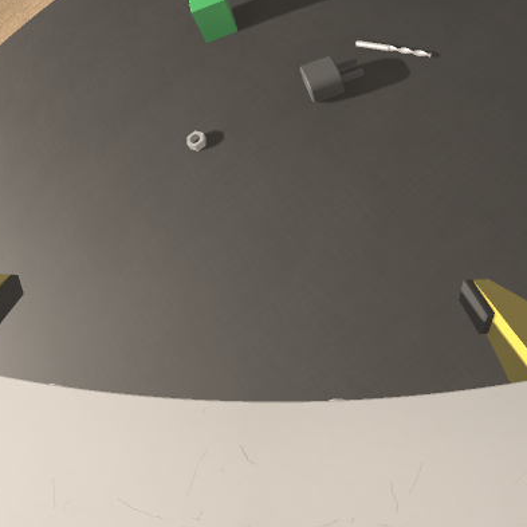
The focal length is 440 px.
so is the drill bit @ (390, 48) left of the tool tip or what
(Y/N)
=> N.
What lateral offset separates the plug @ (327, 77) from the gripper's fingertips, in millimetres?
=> Right 46 mm.
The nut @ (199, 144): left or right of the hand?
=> Left.
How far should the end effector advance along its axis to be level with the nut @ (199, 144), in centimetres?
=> 23.1 cm.
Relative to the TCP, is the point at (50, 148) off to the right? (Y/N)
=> N.
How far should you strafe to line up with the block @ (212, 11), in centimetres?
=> Left 4.4 cm.
